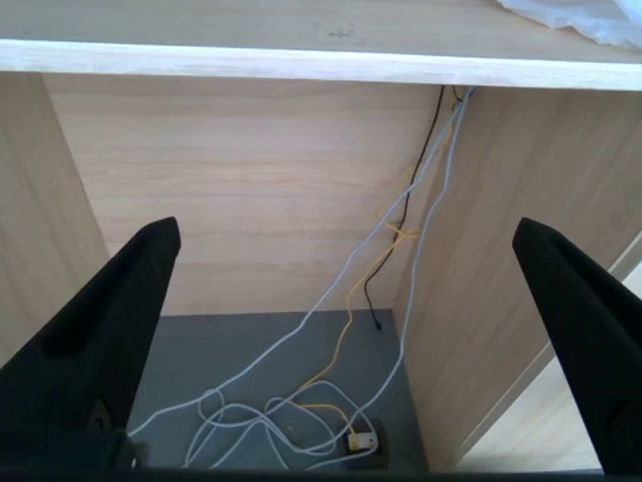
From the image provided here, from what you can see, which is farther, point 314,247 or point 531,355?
point 314,247

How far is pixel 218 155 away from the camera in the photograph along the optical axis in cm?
86.4

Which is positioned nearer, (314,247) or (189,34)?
(189,34)

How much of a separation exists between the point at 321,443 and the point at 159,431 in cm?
37.1

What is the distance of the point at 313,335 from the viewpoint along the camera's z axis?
3.897 ft

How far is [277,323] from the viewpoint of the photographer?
1206mm

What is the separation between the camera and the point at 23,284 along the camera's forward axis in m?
0.68

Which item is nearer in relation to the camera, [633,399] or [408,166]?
[633,399]

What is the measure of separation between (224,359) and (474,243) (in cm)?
68.8

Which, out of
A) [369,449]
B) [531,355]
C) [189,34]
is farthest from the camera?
[369,449]

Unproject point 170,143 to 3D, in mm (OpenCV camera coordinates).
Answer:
(-277, -178, 832)

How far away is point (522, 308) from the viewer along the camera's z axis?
0.65 metres

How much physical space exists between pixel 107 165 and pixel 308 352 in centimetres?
64.8

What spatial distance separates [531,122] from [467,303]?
0.34m

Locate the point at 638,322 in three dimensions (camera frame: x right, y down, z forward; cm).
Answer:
(6.6, 1.7, 9.3)

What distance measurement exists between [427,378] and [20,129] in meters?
0.90

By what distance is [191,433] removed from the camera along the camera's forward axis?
1.01 meters

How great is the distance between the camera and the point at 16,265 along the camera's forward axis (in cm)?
66.6

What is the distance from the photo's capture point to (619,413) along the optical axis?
0.09 m

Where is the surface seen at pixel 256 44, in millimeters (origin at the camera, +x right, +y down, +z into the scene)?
(-38, -114, 265)

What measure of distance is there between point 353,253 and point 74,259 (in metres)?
0.59

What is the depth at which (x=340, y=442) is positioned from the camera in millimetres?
1021

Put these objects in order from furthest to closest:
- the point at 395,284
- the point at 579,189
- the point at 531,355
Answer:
the point at 395,284 → the point at 531,355 → the point at 579,189
